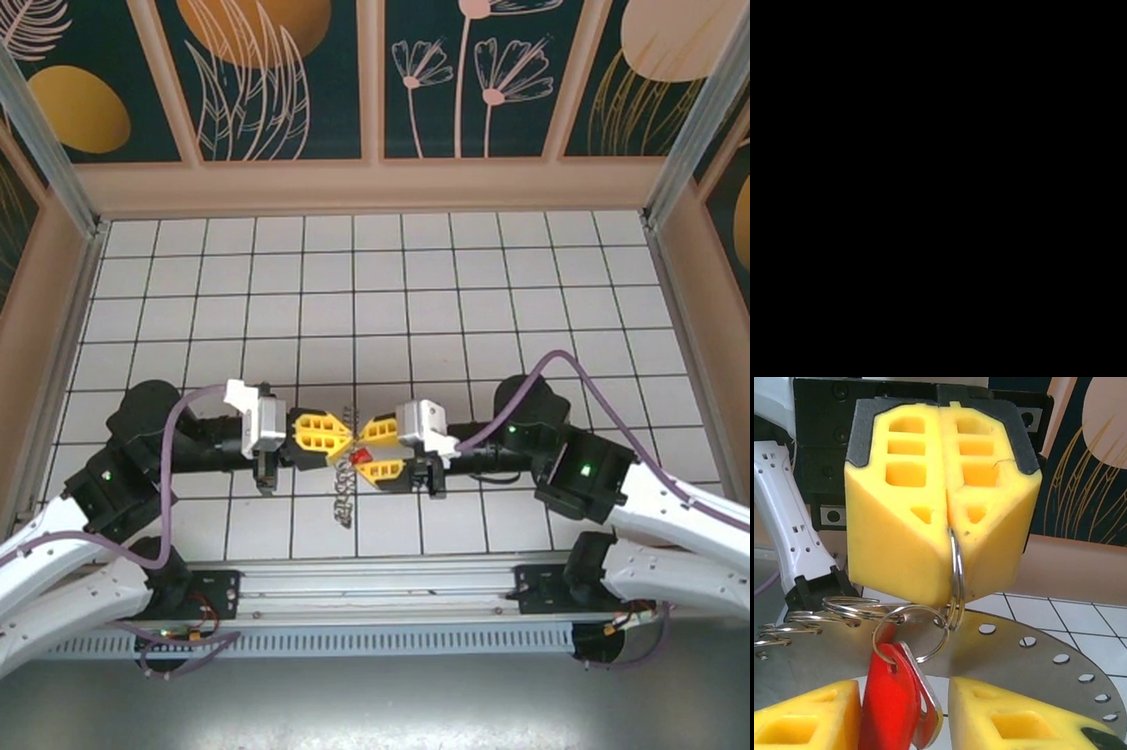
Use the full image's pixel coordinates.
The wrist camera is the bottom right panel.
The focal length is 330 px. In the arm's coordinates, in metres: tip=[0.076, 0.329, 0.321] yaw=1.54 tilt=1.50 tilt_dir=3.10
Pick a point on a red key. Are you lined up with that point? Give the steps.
Red key: pixel (891, 708)
Where the gripper would land if lowered straight down: (904, 695)
Gap right in the picture: about -0.004 m
Gap up in the picture: about -0.007 m
Picture right, in the arm's axes = (cos(yaw), sin(yaw)) = (cos(1.54), sin(1.54)) = (0.031, 1.000)
Picture up, in the arm's axes = (-sin(yaw), cos(yaw)) = (-1.000, 0.031)
Move = gap right * picture right + gap up * picture up = -0.004 * (0.031, 1.000) + (-0.007) * (-1.000, 0.031) = (0.007, -0.004) m
Target = tip + move = (0.076, 0.329) + (0.007, -0.004) = (0.083, 0.325) m
Distance to move = sqrt(0.007^2 + (-0.004)^2) = 0.008 m
Lined up (within 0.02 m)? 0.008 < 0.02, so yes
